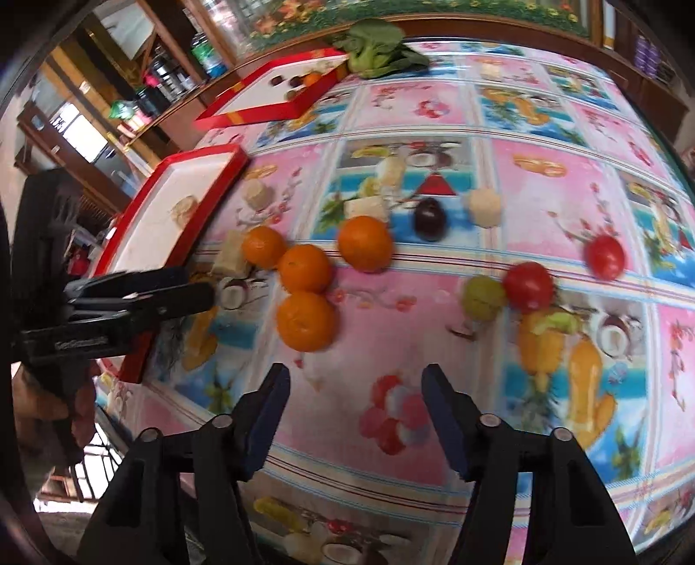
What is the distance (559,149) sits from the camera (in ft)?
0.569

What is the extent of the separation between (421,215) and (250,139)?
1.005 ft

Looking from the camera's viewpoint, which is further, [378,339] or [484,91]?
[484,91]

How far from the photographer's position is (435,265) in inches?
6.63

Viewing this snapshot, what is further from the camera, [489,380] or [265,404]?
[489,380]

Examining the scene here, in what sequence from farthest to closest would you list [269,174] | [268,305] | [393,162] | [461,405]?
[269,174], [393,162], [268,305], [461,405]

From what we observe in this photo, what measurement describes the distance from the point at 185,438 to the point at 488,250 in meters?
0.192

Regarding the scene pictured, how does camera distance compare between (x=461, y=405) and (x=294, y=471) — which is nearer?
(x=461, y=405)

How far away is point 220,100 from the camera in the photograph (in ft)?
1.272

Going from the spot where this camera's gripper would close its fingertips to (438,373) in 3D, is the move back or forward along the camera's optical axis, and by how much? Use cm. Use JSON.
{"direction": "back", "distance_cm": 2.8}

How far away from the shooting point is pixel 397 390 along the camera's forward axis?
14.5cm

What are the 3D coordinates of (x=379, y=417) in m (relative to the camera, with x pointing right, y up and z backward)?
(0.014, -0.067, -0.142)

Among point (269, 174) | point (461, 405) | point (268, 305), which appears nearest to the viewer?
point (461, 405)

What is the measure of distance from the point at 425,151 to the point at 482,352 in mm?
180

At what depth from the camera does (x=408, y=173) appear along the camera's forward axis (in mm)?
205

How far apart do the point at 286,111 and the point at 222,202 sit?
16.0cm

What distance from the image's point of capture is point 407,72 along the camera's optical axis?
292 mm

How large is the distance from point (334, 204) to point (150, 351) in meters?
0.239

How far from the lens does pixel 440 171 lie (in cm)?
19.7

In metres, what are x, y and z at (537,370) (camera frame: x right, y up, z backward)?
(0.106, -0.041, -0.125)

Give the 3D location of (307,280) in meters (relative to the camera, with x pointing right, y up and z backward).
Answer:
(-0.029, 0.011, -0.162)

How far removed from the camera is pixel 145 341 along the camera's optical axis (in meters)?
0.206

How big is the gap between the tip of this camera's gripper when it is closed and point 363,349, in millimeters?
32

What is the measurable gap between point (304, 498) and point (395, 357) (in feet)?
0.348

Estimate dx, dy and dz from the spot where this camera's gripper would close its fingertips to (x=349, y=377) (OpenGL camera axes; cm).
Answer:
(-0.4, -1.0, -2.7)

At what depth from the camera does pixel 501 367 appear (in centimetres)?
13.3

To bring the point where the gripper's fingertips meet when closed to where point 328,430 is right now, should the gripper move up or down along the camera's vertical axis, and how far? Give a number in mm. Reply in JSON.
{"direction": "down", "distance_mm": 42}
